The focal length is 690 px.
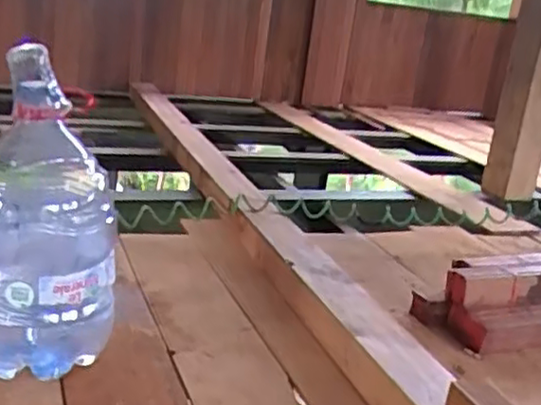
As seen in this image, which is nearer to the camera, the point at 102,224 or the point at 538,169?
the point at 102,224

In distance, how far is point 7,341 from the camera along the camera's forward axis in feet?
3.503

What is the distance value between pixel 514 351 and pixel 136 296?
0.801m

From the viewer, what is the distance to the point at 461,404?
3.286 feet

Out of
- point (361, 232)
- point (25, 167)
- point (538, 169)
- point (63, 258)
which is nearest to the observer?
point (25, 167)

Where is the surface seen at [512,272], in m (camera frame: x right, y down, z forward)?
(0.533, 0.156, 1.520)

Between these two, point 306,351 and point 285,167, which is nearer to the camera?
point 306,351

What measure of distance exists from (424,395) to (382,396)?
0.313 ft

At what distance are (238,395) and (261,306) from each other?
1.062 feet

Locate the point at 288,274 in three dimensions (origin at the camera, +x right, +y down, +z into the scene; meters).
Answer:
(0.038, 0.155, 1.470)

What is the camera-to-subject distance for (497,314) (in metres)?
1.441

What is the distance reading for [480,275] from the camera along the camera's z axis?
146.6 cm

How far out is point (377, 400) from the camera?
116.8cm

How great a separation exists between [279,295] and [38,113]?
2.152 feet

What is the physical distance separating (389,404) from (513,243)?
3.974 feet

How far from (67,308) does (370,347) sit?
21.00 inches

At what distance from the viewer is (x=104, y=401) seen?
108.7 centimetres

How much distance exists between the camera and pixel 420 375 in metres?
1.146

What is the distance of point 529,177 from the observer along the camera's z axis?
265.0cm

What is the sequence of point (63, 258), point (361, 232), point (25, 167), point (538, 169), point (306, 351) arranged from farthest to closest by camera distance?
point (538, 169) → point (361, 232) → point (306, 351) → point (63, 258) → point (25, 167)

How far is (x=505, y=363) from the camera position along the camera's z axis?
138.8 cm

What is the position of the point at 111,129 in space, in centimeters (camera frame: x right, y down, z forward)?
(-63.1, -29.1, 271.8)

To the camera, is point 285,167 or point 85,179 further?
point 285,167
